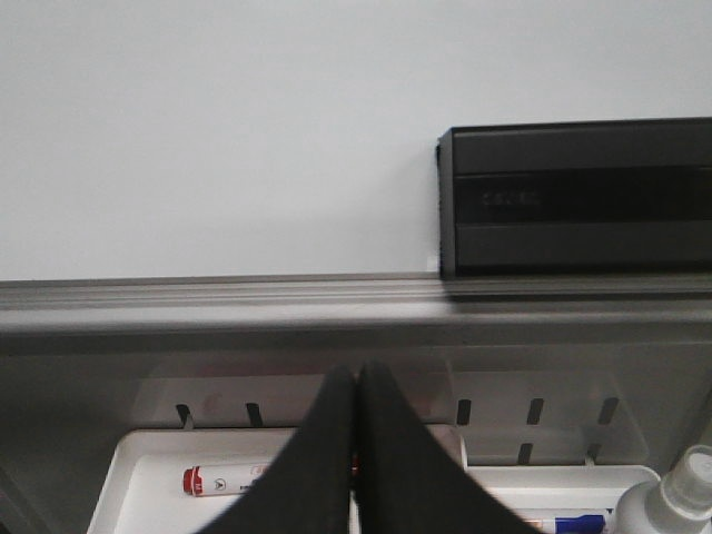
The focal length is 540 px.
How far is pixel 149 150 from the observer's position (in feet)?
0.687

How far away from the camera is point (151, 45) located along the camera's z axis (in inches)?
8.20

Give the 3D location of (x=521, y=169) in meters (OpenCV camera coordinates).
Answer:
(0.052, -0.028, 0.177)

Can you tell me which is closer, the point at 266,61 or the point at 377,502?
the point at 377,502

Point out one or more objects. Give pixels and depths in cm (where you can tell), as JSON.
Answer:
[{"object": "black eraser", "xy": [577, 199], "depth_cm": 17.6}, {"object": "blue-capped marker", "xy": [579, 523]}, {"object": "spray bottle", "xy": [673, 502], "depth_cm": 23.0}, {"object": "white tray", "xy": [135, 468], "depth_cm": 31.7}]

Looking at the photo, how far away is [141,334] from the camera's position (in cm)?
21.5

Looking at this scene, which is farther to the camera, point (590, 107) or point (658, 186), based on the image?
point (590, 107)

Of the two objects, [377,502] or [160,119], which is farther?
[160,119]

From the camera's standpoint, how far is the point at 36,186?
21.4 cm

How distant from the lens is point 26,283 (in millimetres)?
215

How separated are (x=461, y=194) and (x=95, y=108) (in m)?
0.143

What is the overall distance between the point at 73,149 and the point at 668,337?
236 millimetres

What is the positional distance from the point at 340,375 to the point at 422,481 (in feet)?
0.118

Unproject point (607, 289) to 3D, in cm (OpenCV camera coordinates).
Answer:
(8.5, 1.2, 18.7)

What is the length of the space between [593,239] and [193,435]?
254 mm

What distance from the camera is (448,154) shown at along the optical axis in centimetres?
18.3

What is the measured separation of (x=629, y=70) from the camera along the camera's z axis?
197 millimetres

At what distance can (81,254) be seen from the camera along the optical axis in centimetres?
21.3
